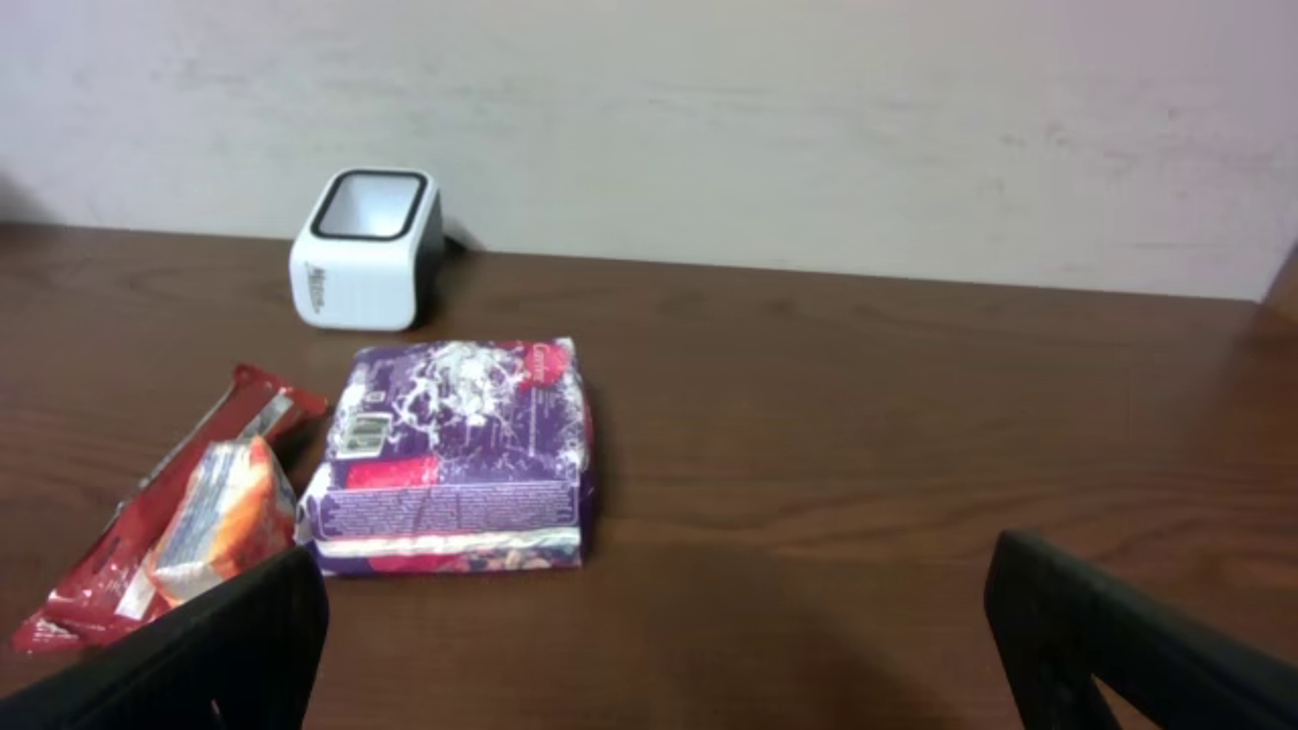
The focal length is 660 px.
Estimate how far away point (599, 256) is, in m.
0.612
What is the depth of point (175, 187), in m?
0.600
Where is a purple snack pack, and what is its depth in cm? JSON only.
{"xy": [449, 493], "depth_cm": 27.0}
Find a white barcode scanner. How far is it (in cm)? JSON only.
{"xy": [368, 246], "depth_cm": 45.4}
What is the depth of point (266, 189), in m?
0.596
